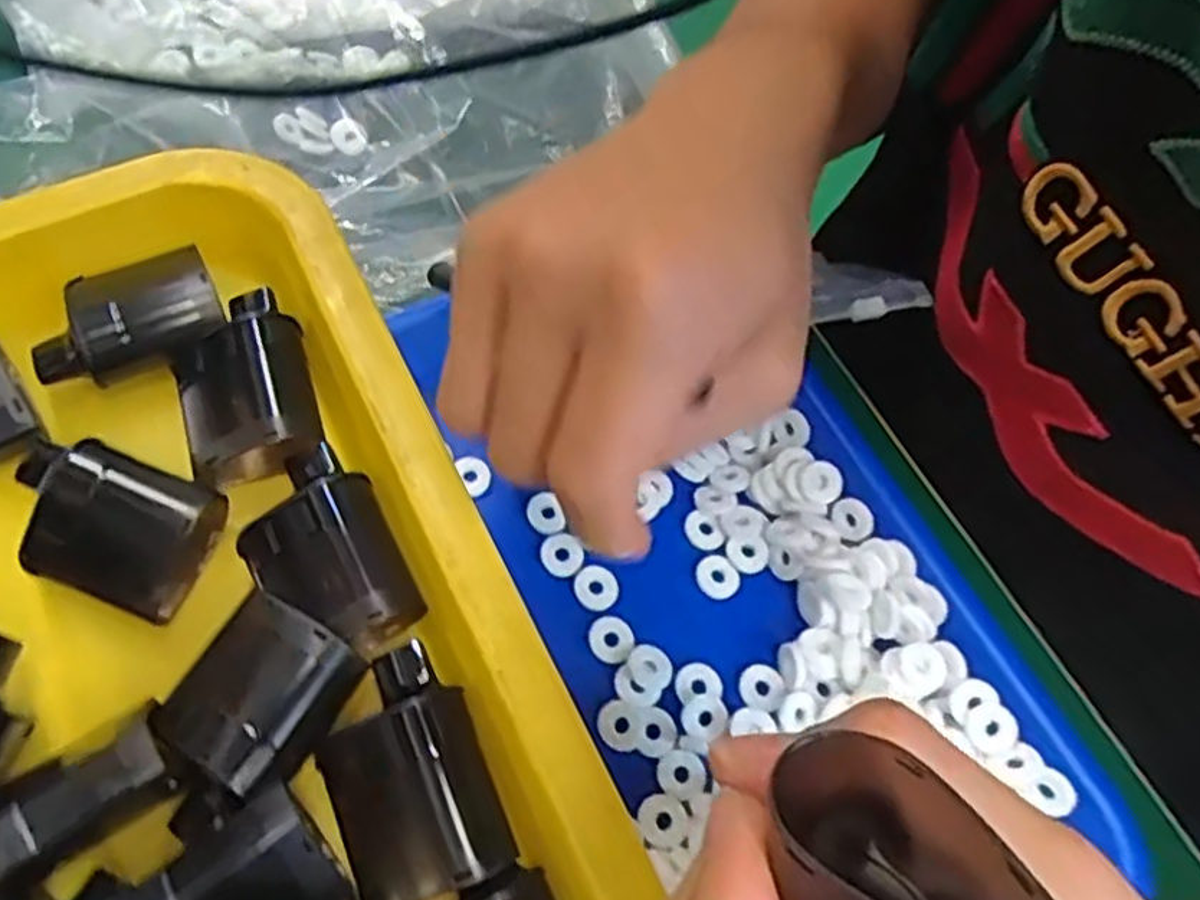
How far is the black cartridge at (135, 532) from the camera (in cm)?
23.5
